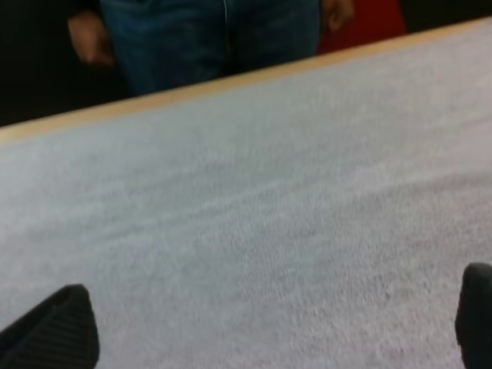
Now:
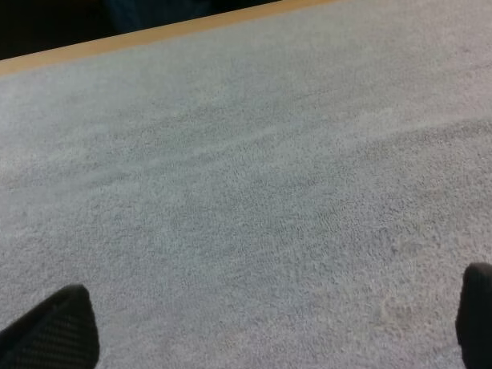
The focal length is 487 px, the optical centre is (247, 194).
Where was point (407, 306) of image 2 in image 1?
[400, 349]
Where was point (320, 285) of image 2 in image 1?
[319, 329]
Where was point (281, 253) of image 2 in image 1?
[284, 299]
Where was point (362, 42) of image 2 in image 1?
[357, 102]
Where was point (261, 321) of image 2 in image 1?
[265, 363]
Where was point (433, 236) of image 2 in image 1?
[424, 282]
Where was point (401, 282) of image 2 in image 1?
[394, 326]
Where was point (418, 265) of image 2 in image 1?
[410, 310]
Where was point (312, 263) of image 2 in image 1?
[313, 308]
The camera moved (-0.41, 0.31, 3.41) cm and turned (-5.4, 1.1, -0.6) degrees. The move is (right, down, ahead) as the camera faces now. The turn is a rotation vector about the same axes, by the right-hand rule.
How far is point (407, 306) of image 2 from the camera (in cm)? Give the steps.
Match in image 1: (400, 349)
Lens distortion: small
With the camera's turn undone = (400, 349) rotated by (5.4, -1.1, 0.6) degrees = (385, 301)
Shift in x = 385 − 407 = -22 px
Pixels from centre = 385 − 247 = 138 px
Depth = (focal length × move right − pixels from centre × move ahead) ÷ shift = (487 × (-0.41) − 138 × 3.41) ÷ (-22) = (-199.67 − 470.58) ÷ (-22) = -670.25 ÷ (-22) = 30.5 cm
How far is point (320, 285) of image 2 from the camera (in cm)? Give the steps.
Match in image 1: (319, 329)
Lens distortion: small
With the camera's turn undone = (319, 329) rotated by (5.4, -1.1, 0.6) degrees = (307, 281)
Shift in x = 307 − 320 = -13 px
Pixels from centre = 307 − 247 = 60 px
Depth = (focal length × move right − pixels from centre × move ahead) ÷ shift = (487 × (-0.41) − 60 × 3.41) ÷ (-13) = (-199.67 − 204.6) ÷ (-13) = -404.27 ÷ (-13) = 31.1 cm
